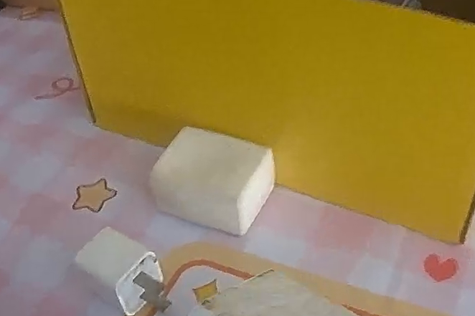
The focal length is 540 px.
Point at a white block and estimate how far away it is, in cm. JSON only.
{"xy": [209, 179], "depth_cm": 25.7}
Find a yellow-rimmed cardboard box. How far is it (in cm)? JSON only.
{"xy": [217, 11], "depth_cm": 22.4}
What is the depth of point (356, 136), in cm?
23.9
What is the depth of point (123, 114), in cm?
30.9
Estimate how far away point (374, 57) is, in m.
0.205
